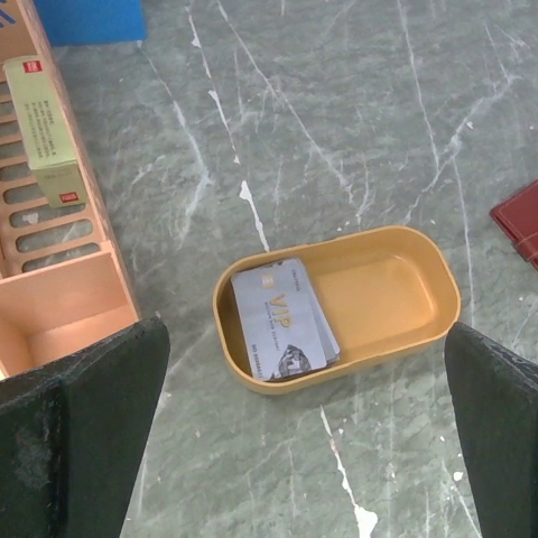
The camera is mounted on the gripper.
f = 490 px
Input: To slide the small box at pixel (43, 128) away from the centre of the photo, which side of it should you push on, right or left?
Output: right
Input: Suppose the image is cut in two down the middle and only the right piece is saved. Is the part of the orange oval tray at pixel (435, 286) in the saved piece?
Output: yes
